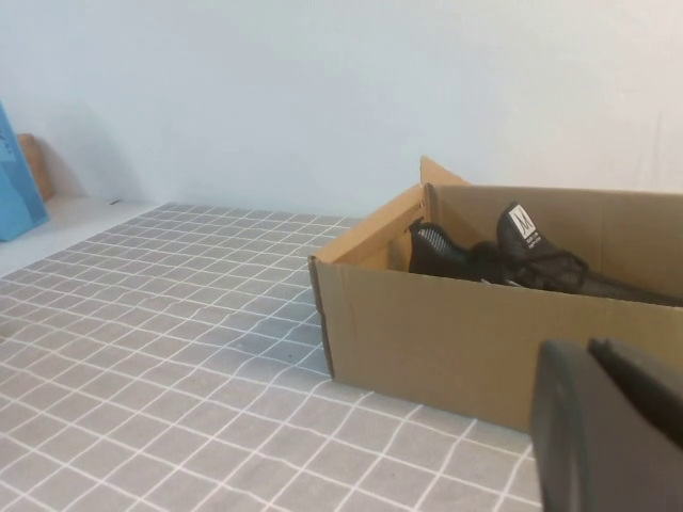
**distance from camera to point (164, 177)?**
117 centimeters

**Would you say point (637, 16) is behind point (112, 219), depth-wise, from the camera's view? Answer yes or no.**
no

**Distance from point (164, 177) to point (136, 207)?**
11 centimeters

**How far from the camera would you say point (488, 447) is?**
48 centimeters

